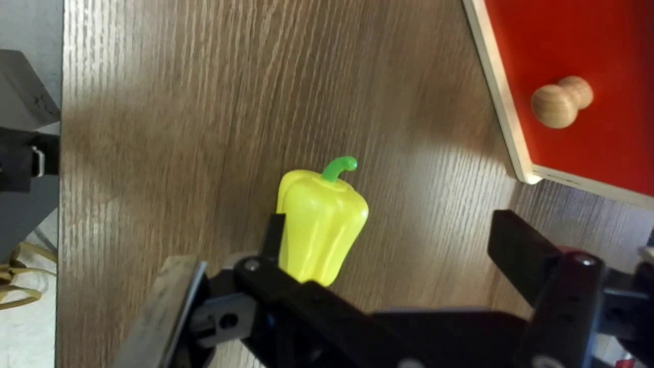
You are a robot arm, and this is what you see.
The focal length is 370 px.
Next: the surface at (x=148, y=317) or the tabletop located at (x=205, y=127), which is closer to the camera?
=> The surface at (x=148, y=317).
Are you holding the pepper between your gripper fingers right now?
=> No, it isn't gripped.
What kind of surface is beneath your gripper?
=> A brown wooden tabletop.
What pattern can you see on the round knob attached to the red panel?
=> The knob shows a light, natural wood grain.
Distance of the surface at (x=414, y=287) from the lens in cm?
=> About 26.5 centimeters.
